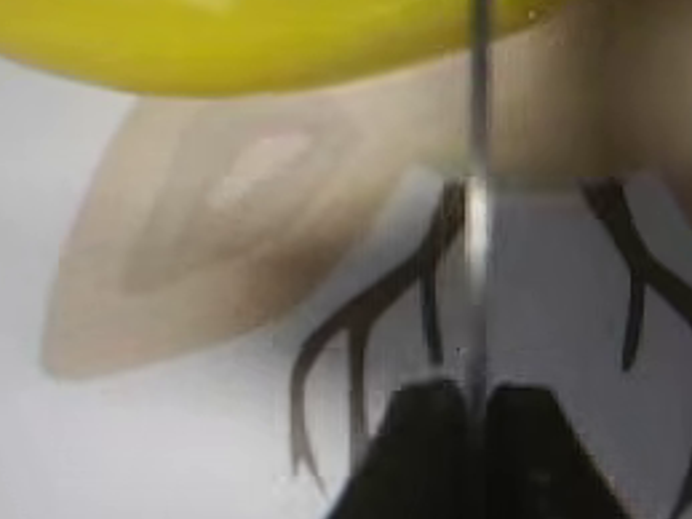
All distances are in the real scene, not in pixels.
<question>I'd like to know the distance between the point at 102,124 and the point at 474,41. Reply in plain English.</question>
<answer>I get 59 millimetres.</answer>
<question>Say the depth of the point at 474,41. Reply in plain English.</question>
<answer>Approximately 153 millimetres.</answer>
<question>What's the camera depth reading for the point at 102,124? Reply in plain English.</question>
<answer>Roughly 185 millimetres.</answer>
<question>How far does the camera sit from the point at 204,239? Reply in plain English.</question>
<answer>I'd say 185 millimetres.</answer>
